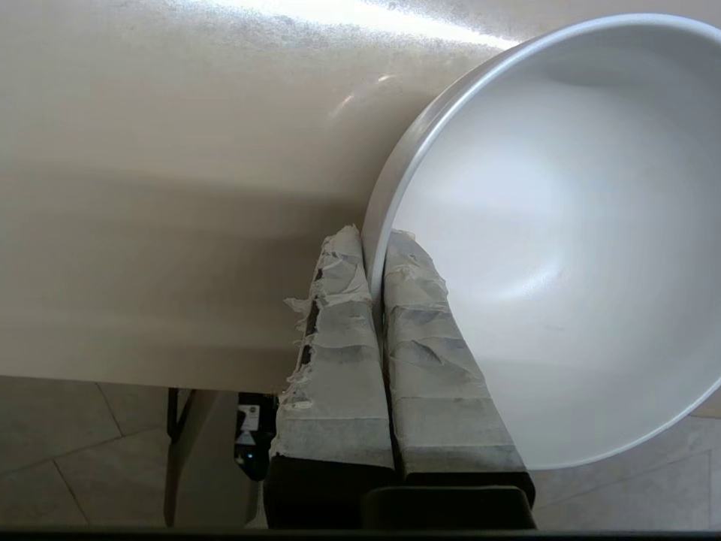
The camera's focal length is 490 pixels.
Point column 48, row 457 appears at a camera distance of 45.1 in.
Of the two, point column 626, row 376 and point column 148, row 476, the one nearest the camera is point column 626, row 376.
Seen from the camera, point column 318, row 192 lies at a depth of 7.2 in.
